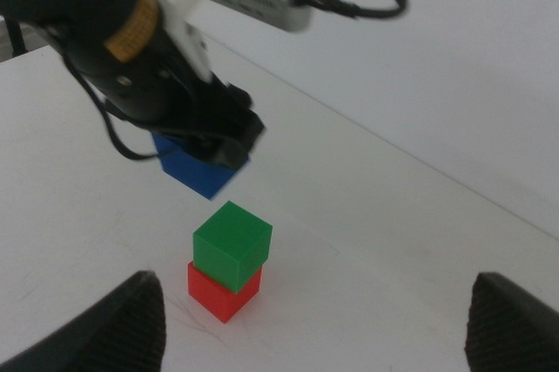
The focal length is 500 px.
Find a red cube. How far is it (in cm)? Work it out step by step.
Location: (224, 303)
Edges: (189, 291), (252, 296)
Span in pixels = √((252 − 189)² + (296 − 291)²) = 63 px
Real span ≈ 6.1 cm
Depth = focal length × real span / span in pixels = 500 × 6.1 / 63 = 48.4 cm
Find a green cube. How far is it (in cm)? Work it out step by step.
Location: (231, 238)
Edges: (209, 276), (252, 214)
Span in pixels = √((252 − 209)² + (276 − 214)²) = 75 px
Real span ≈ 7.0 cm
Depth = focal length × real span / span in pixels = 500 × 7.0 / 75 = 46.7 cm
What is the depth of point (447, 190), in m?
0.664
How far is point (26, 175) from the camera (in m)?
0.588
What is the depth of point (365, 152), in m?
0.695
